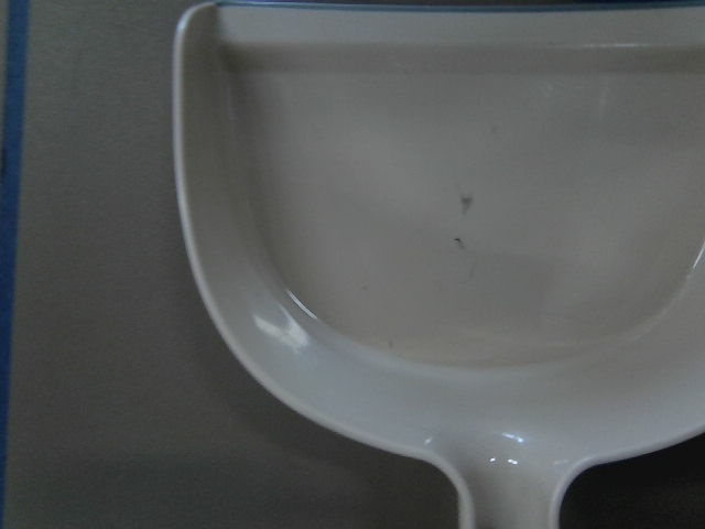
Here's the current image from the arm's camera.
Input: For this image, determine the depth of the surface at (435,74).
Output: 0.217 meters
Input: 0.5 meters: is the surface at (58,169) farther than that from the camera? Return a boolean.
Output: False
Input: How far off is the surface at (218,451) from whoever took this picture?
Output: 0.232 meters
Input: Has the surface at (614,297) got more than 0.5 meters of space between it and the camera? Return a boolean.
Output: False
